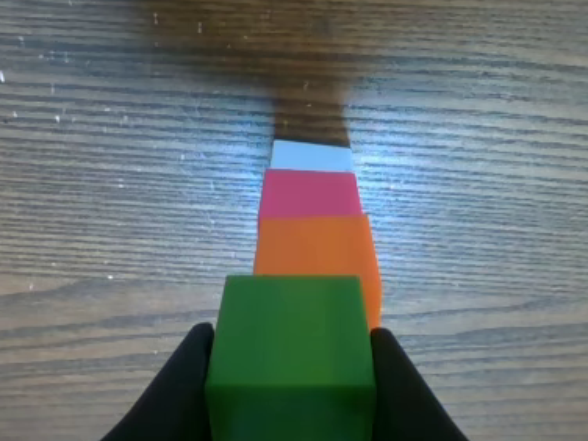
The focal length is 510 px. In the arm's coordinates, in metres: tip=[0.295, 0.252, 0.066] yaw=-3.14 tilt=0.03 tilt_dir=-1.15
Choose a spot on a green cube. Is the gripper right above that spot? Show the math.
Green cube: pixel (291, 387)
Where the gripper would land: (299, 354)
Offset right in the picture ≈ -0.001 m
Offset up in the picture ≈ 0.013 m, ignoring height (the point only appears below the landing spot because of the viewpoint)
Picture right, in the arm's axes = (cos(yaw), sin(yaw)) = (cos(-3.14), sin(-3.14)) = (-1.000, -0.002)
Picture up, in the arm's axes = (-sin(yaw), cos(yaw)) = (0.002, -1.000)
Move = offset right · picture right + offset up · picture up = -0.001 · (-1.000, -0.002) + 0.013 · (0.002, -1.000) = (0.001, -0.013) m
New position = tip + move = (0.295, 0.252) + (0.001, -0.013) = (0.296, 0.239) m
Distance to move = √(0.001² + (-0.013)²) = 0.013 m
Lined up (within 0.02 m)? 0.013 < 0.02, so yes
